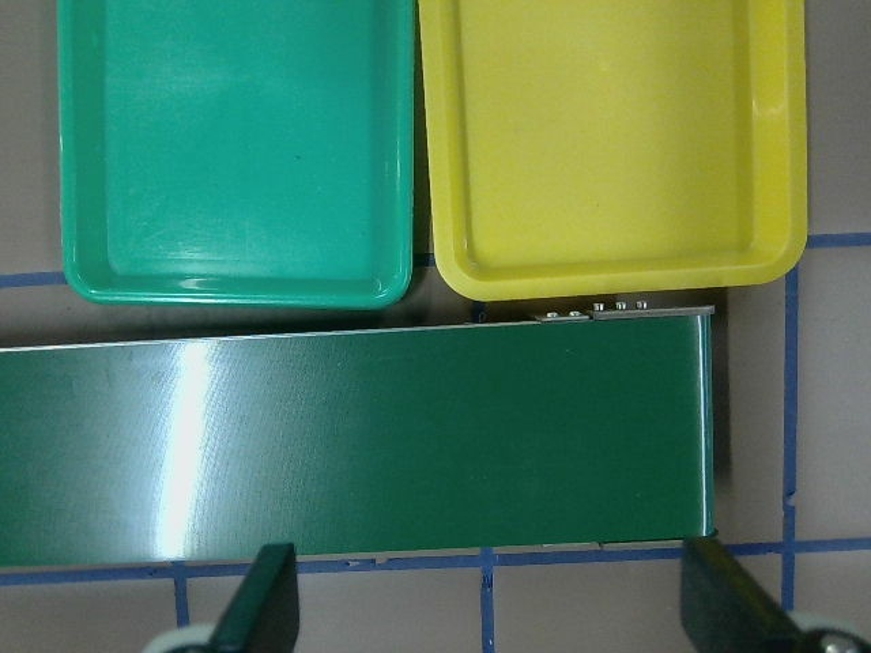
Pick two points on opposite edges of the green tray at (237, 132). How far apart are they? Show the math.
Physical size ≈ 25.1 cm
Edge pixels: (61, 153), (411, 153)
Size in pixels = 411 - 61 = 350 px
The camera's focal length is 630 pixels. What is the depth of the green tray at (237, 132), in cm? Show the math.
Distance from the camera = focal length * physical size / size in pixels = 630 * 25.1 / 350 = 45.2 cm
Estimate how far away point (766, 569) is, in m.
0.497
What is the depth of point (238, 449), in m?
0.422
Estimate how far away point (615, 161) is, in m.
0.468
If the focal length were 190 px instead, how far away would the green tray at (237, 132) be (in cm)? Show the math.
Distance from the camera = focal length * physical size / size in pixels = 190 * 25.1 / 350 = 13.6 cm
